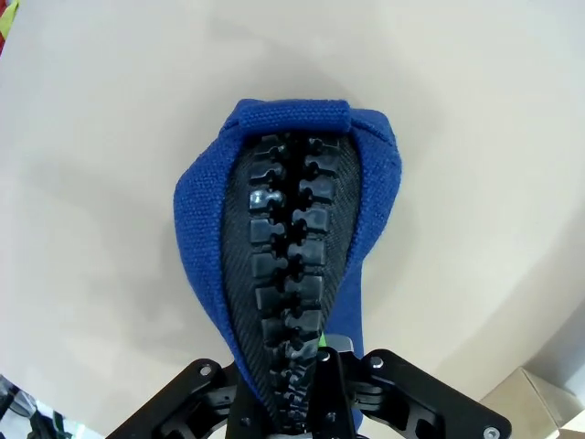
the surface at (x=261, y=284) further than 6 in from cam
no
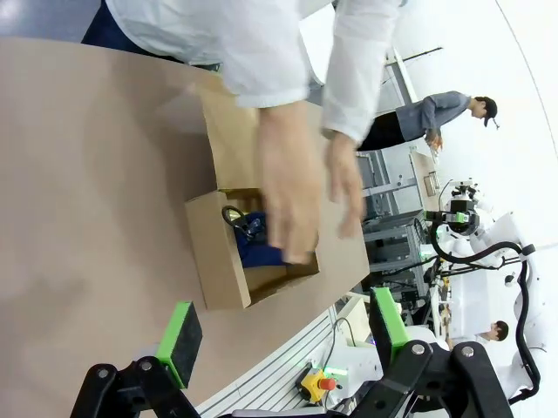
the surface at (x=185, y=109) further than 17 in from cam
yes
